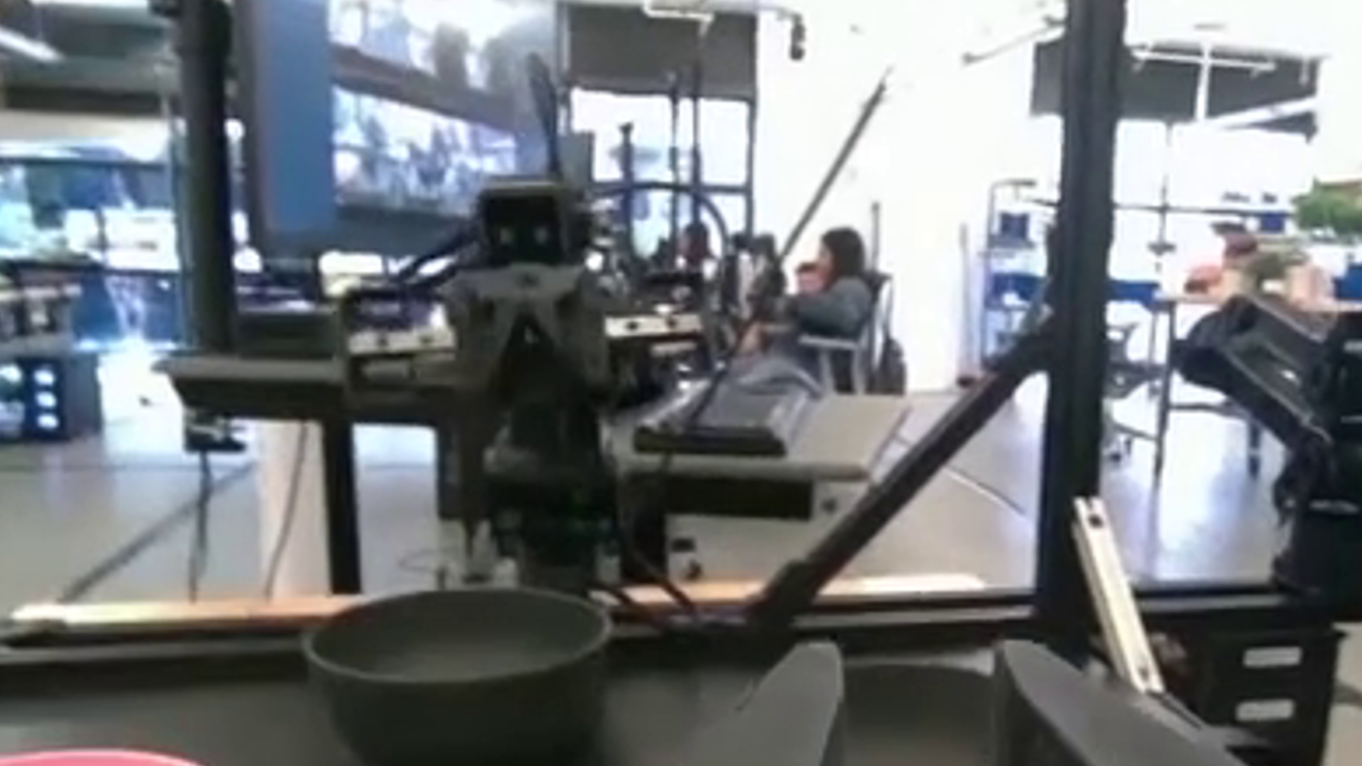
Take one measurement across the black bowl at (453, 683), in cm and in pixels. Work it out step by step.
Actual size ≈ 13.6 cm
Edge pixels: (316, 687), (603, 687)
Apparent size = 603 - 316 = 287 px
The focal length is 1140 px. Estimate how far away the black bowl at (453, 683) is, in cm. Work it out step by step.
Distance from the camera = focal length · actual size / apparent size = 1140 · 13.6 / 287 = 54.0 cm
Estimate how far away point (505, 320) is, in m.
0.531
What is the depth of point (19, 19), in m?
5.386
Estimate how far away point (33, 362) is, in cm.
548.4
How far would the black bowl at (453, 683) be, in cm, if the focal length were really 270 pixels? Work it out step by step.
Distance from the camera = focal length · actual size / apparent size = 270 · 13.6 / 287 = 12.8 cm
